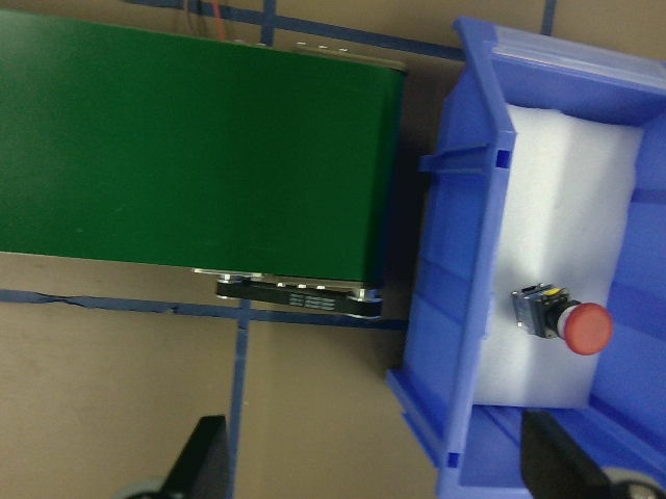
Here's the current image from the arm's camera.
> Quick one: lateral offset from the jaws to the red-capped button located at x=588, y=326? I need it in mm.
Right 166 mm.
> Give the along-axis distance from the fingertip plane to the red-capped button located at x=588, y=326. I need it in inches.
7.0 in.
